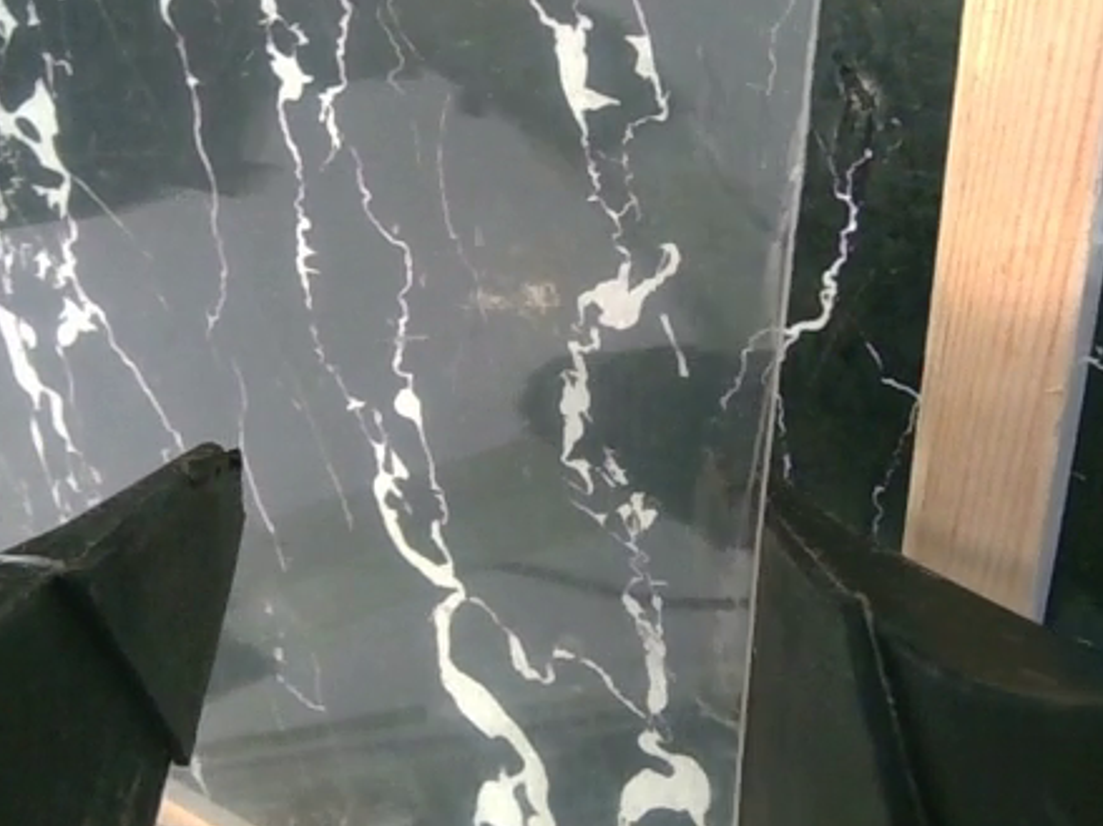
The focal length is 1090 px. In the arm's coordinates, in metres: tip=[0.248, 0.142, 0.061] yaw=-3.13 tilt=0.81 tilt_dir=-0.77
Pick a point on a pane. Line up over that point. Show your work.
Pane: pixel (325, 6)
Where the gripper would land: (639, 366)
Offset right in the image ~ -0.067 m
Offset up in the image ~ 0.058 m
Image right, in the arm's axes = (cos(yaw), sin(yaw)) = (cos(-3.13), sin(-3.13)) = (-1.000, -0.012)
Image up, in the arm's axes = (-sin(yaw), cos(yaw)) = (0.012, -1.000)
Move = offset right * image right + offset up * image up = -0.067 * (-1.000, -0.012) + 0.058 * (0.012, -1.000) = (0.068, -0.057) m
Goal = tip + move = (0.248, 0.142) + (0.068, -0.057) = (0.316, 0.085) m
Length of the move = sqrt(0.068**2 + (-0.057)**2) = 0.089 m
Already lined up (within 0.02 m)? 0.089 >= 0.02, so no
